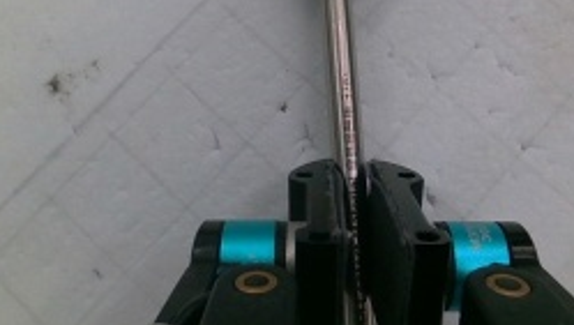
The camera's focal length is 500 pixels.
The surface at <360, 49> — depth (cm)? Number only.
11.8
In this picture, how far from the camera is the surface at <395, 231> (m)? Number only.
0.075
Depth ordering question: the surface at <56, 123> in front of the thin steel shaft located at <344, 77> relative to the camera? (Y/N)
N
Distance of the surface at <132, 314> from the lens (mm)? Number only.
110
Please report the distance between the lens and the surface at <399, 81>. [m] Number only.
0.117
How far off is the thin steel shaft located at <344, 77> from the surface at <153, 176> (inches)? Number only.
1.9
